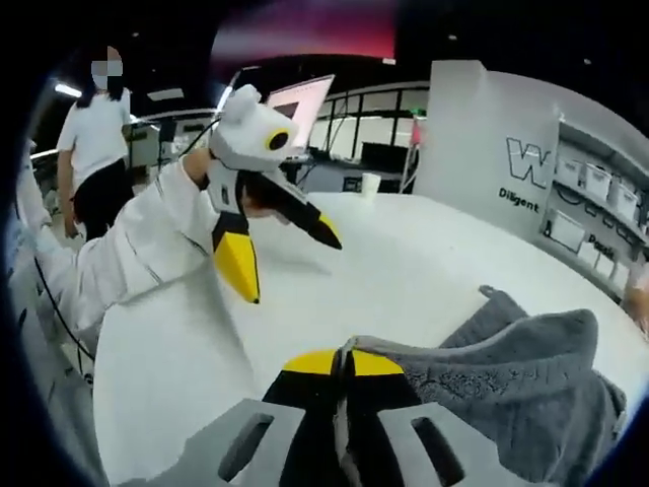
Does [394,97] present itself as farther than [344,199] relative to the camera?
Yes

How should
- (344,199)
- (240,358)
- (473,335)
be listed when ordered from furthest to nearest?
(344,199) → (473,335) → (240,358)

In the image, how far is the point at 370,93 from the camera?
11.775 feet

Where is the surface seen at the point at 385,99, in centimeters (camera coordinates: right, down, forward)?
(97.2, -301.1, 337.6)

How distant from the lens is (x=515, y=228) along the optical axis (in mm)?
1812

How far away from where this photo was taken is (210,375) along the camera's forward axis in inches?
4.49

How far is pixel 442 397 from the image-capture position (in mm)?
113

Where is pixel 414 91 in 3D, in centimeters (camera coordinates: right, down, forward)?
(139.0, -287.6, 285.8)

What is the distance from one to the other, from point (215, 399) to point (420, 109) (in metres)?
4.104

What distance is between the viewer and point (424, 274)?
0.964 ft

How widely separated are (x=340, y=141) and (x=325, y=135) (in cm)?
69.4

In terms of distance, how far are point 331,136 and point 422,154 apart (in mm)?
3092

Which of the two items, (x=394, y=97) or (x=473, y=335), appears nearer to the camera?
(x=473, y=335)

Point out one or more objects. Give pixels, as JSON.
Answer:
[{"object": "white sleeve", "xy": [132, 264]}, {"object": "grey towel", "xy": [517, 380]}]

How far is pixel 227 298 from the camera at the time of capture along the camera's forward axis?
19.1 cm

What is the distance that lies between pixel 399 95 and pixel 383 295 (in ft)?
14.118

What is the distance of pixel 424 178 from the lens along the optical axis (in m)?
2.581

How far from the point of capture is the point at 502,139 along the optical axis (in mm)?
1683
